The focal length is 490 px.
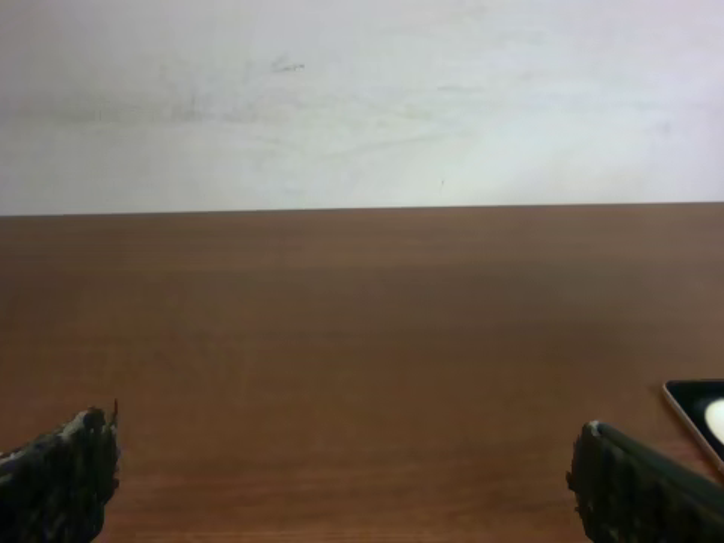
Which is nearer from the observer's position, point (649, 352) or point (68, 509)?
point (68, 509)

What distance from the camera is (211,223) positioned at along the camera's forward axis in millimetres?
596

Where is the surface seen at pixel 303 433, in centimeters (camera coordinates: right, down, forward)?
(-3.7, 10.5, 31.5)

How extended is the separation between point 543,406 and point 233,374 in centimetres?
22.3

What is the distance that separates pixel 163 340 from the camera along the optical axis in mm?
399

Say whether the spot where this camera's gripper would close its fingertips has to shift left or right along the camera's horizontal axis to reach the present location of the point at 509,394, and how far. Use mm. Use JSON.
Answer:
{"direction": "right", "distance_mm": 106}

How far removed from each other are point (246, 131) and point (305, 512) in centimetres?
44.4

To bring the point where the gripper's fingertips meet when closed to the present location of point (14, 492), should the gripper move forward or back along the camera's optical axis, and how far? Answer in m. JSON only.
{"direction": "back", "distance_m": 0.028}

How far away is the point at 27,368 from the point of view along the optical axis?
36.9cm

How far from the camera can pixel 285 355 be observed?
0.38m

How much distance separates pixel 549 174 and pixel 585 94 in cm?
10.0

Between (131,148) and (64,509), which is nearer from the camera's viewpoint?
(64,509)

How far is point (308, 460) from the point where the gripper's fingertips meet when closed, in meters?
0.22

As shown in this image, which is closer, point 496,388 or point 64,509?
point 64,509

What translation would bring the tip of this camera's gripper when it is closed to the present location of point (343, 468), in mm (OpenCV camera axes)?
(-9, 84, 197)

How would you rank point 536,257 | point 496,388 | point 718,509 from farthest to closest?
1. point 536,257
2. point 496,388
3. point 718,509

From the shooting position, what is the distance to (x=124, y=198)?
61.2cm

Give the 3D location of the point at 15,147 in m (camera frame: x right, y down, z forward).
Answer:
(-0.414, -0.149, 0.574)

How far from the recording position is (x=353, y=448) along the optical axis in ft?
1.00

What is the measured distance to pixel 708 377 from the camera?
1.172ft

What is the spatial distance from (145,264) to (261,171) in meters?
0.18

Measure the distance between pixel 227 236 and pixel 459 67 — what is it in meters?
0.33

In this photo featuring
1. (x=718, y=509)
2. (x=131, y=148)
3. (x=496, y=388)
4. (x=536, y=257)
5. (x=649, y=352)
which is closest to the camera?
(x=718, y=509)

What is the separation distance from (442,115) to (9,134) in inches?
20.18

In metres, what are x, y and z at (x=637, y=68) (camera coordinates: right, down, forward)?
(0.316, -0.233, 0.563)

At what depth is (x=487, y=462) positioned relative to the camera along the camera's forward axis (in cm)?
29.5

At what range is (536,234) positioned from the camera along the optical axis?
56.5cm
